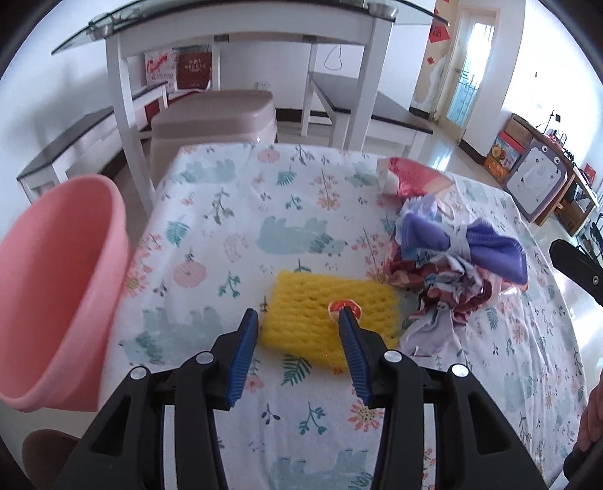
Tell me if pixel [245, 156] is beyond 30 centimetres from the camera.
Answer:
no
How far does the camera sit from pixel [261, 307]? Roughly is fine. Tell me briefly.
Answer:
14 centimetres from the camera.
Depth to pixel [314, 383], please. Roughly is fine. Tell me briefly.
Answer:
Estimated at 11 centimetres.
